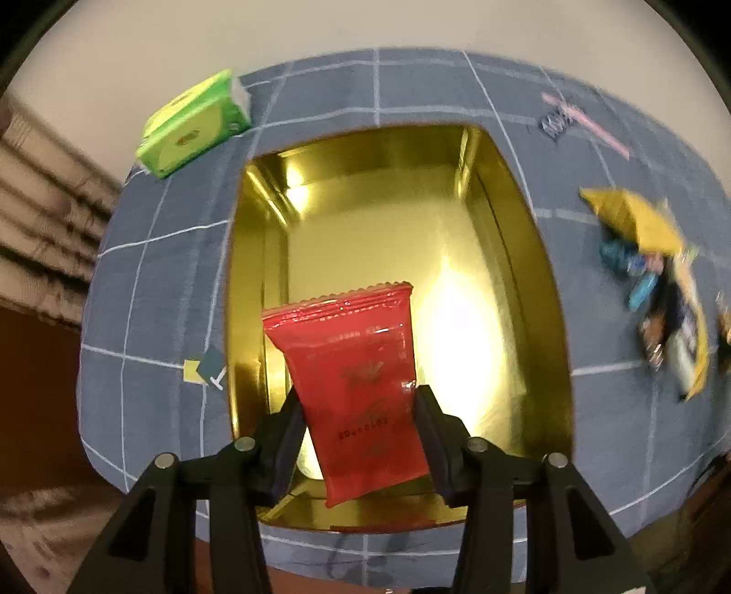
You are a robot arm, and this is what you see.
> Tell me if the spot at pixel (277, 299) is nearer to the camera than 38 centimeters.
Yes.
> Depth to the spot at pixel (600, 277), please.
16.2 centimeters.
> please estimate depth for the spot at pixel (491, 368)
16.2 centimeters.
> Say which is nearer to the lens: the spot at pixel (586, 385) or the spot at pixel (158, 405).
The spot at pixel (586, 385).
> Say how far the spot at pixel (586, 385) is from the spot at pixel (277, 299).
23.3 centimeters.
